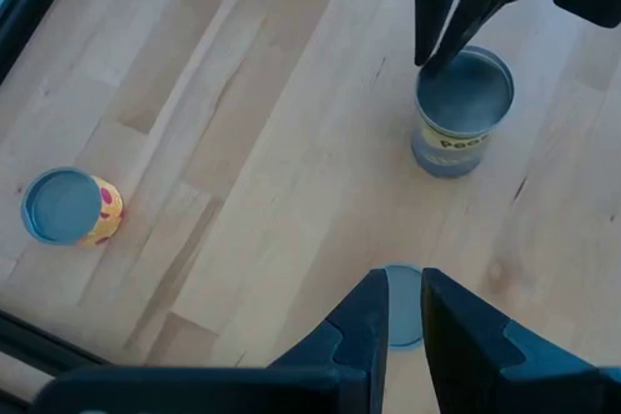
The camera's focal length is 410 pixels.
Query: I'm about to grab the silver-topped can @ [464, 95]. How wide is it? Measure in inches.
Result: 2.3 in
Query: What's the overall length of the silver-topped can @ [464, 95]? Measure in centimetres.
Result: 10.9 cm
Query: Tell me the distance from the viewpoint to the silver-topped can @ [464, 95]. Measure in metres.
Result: 0.280 m
